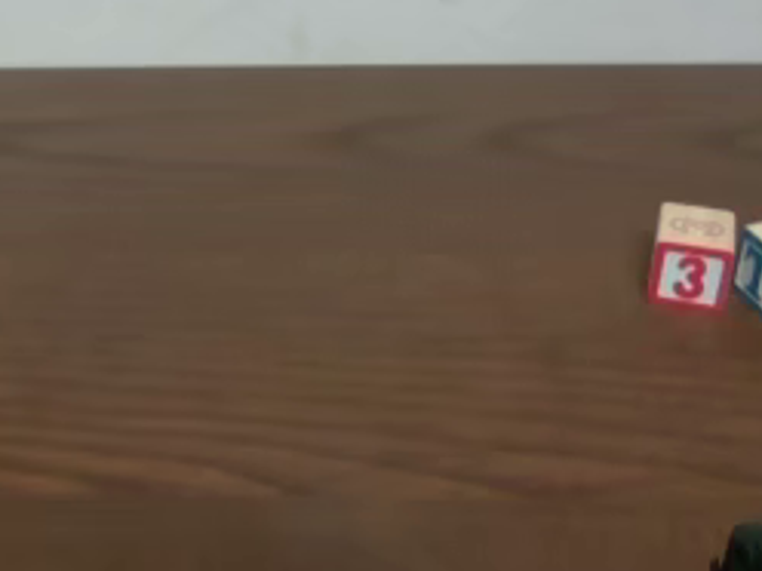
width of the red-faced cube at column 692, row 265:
2.9 centimetres
